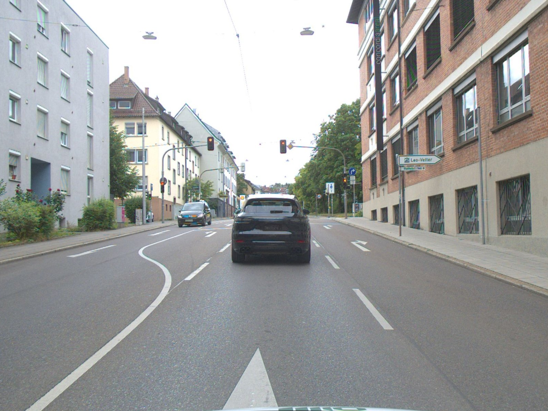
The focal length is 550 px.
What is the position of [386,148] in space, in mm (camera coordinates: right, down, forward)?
(7119, -3427, 34777)

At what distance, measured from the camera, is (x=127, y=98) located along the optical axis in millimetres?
63486

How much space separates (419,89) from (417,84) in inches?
16.8

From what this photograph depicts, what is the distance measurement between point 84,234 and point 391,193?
17.5m

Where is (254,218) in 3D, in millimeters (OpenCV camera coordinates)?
(-450, 282, 12967)

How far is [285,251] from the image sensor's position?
13032 millimetres

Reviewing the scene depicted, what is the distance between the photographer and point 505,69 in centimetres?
1693

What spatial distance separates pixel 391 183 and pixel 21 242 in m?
20.2

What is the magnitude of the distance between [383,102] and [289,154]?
9.82m

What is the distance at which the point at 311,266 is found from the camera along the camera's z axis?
43.0 feet

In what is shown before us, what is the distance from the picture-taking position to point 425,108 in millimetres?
24592

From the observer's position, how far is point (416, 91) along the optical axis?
87.1 ft

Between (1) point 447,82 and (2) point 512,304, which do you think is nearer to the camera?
(2) point 512,304

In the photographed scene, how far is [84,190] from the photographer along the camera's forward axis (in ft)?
120

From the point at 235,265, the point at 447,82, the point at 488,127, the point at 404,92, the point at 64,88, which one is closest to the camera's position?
the point at 235,265

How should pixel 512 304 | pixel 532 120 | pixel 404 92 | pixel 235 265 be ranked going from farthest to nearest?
1. pixel 404 92
2. pixel 532 120
3. pixel 235 265
4. pixel 512 304

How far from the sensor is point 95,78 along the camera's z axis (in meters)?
39.2

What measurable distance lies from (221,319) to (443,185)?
55.6 feet

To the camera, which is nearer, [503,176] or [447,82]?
[503,176]

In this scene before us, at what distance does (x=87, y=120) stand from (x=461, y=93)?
2599 cm

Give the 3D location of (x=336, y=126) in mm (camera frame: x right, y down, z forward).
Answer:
(7533, -9107, 66578)

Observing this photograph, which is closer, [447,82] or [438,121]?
[447,82]

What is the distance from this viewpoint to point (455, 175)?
20.7 m
